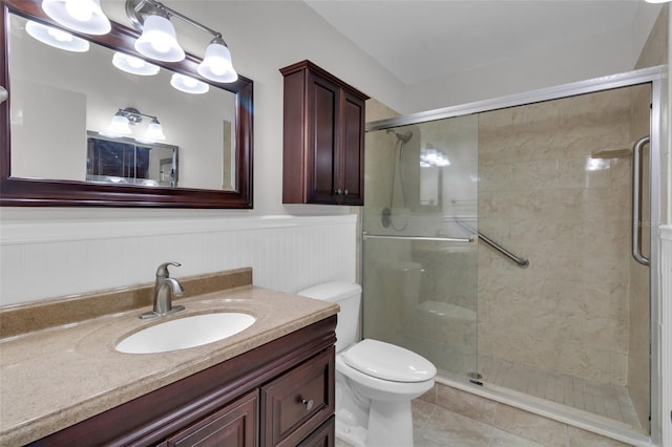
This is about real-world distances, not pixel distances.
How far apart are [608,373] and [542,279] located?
73 cm

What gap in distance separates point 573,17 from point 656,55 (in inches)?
25.1

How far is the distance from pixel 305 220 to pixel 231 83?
2.60 feet

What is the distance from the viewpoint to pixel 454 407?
200 centimetres

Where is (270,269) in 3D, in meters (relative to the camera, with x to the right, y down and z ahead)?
(-0.33, 0.23, 1.64)

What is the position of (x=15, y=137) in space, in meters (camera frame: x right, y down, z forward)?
(-0.89, -0.24, 0.90)

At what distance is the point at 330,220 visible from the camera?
2.05m

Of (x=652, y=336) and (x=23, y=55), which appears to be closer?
(x=23, y=55)

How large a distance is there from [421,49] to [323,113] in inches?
48.9

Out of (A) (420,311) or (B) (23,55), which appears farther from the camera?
(A) (420,311)

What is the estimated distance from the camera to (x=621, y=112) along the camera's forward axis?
219 cm

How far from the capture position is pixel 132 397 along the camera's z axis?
0.63 metres

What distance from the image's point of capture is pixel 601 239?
228 centimetres

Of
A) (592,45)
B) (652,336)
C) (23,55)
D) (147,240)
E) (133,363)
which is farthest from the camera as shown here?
(592,45)

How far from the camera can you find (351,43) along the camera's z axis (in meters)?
2.29

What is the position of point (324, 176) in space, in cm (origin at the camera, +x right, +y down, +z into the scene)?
(-6, -25, 173)

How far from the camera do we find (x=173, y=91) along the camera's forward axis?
1.25 m

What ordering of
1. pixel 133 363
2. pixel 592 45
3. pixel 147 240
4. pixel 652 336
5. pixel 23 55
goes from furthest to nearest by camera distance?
pixel 592 45 → pixel 652 336 → pixel 147 240 → pixel 23 55 → pixel 133 363

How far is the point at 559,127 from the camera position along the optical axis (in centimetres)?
240

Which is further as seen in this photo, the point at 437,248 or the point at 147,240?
the point at 437,248

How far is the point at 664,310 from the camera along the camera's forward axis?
1.46 meters

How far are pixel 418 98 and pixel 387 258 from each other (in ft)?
5.17

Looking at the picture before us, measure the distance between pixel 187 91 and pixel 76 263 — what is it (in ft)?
2.45
